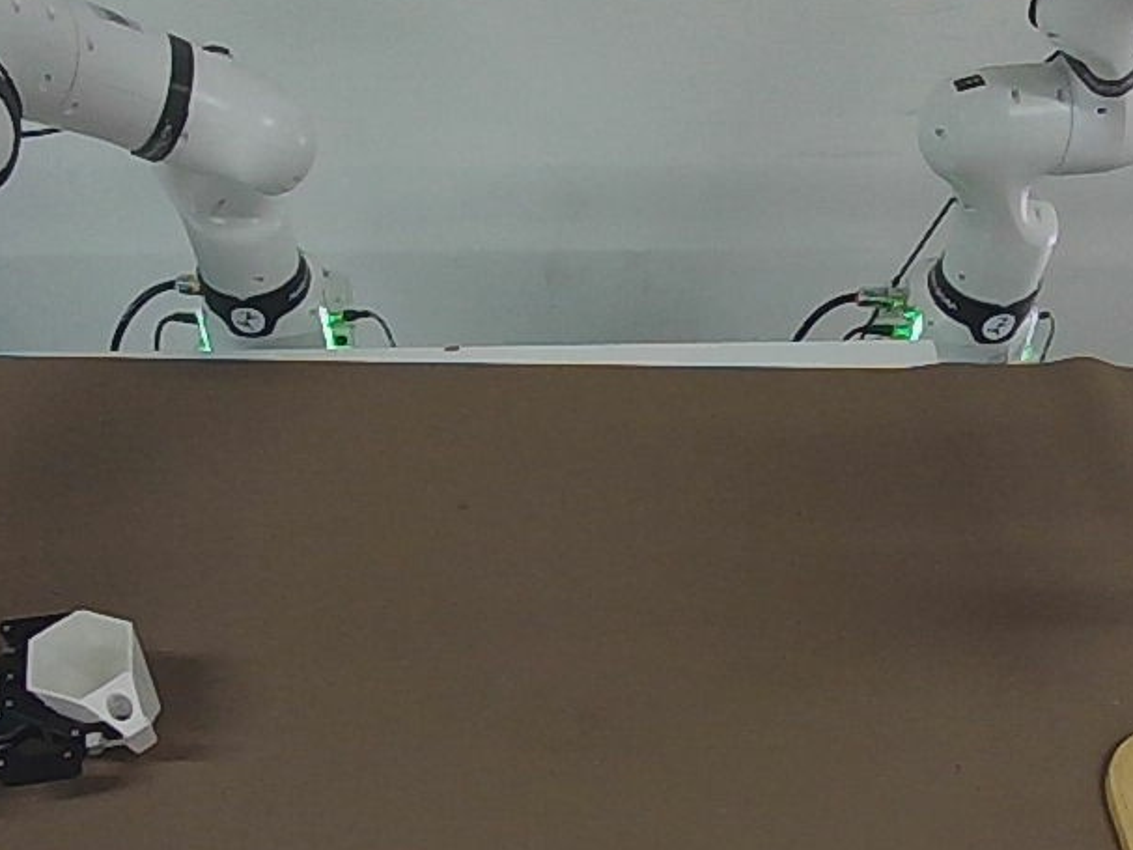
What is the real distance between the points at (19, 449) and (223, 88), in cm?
41.3
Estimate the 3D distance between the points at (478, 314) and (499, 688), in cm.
113.6
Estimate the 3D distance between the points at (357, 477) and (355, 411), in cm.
9.5
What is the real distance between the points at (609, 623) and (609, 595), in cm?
3.3
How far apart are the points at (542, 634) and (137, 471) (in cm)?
45.1
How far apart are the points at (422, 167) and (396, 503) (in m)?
0.840
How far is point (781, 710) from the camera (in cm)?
100.1
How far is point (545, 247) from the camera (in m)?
1.878
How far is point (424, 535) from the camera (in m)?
1.105
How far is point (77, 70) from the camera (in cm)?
94.5
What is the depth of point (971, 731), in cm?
99.1
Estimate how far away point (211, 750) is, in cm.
96.6
